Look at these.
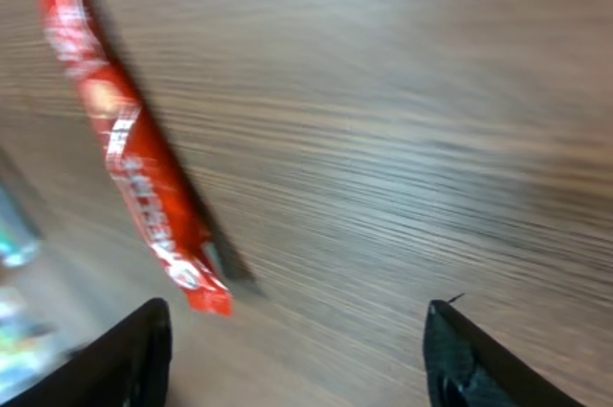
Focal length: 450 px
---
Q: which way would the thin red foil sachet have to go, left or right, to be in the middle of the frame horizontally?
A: right
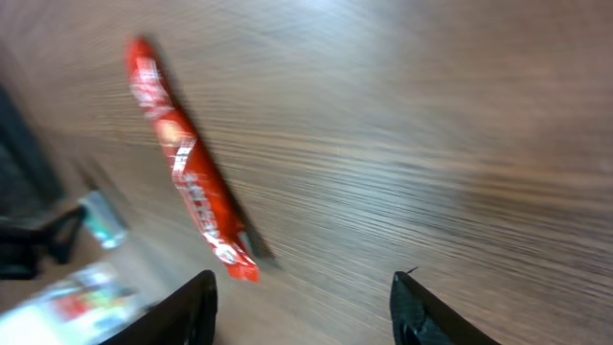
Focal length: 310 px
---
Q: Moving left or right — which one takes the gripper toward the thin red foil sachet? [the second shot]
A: left
